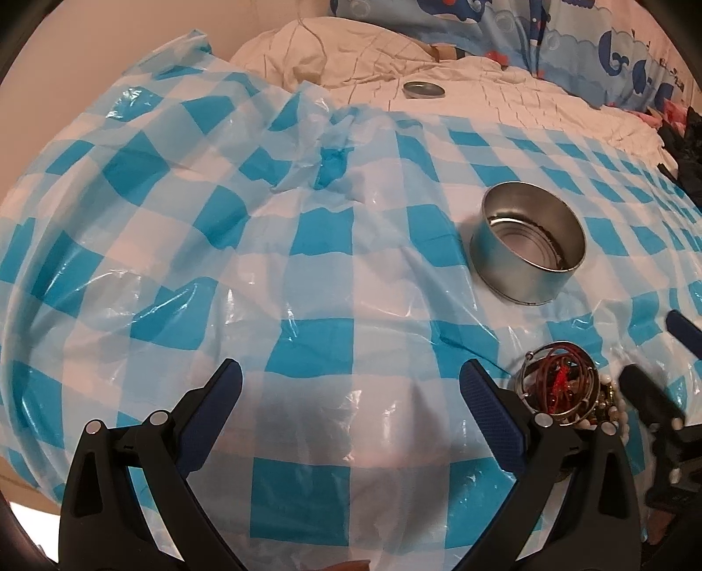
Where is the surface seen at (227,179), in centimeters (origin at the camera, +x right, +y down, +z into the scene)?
(-12.2, -10.7, 23.8)

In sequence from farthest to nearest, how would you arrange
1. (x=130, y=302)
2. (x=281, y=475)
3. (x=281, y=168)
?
(x=281, y=168), (x=130, y=302), (x=281, y=475)

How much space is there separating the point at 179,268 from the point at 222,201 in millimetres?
79

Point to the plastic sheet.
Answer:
(220, 220)

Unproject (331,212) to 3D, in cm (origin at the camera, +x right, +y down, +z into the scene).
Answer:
(-1.6, -6.7, 24.3)

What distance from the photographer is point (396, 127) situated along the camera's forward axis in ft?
0.92

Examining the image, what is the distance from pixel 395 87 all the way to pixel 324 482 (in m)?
0.73

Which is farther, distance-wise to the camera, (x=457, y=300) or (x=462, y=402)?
(x=457, y=300)

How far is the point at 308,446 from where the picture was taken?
13.1cm

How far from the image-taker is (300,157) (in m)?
0.29

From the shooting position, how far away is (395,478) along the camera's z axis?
4.52 inches

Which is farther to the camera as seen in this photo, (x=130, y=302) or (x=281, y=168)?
(x=281, y=168)

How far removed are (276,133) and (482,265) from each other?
11.74 inches

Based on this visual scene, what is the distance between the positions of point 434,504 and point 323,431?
0.08 meters

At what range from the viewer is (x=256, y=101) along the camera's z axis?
0.29 m

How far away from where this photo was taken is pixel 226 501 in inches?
3.97

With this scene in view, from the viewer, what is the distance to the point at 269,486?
0.379ft

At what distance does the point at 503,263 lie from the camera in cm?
17.3
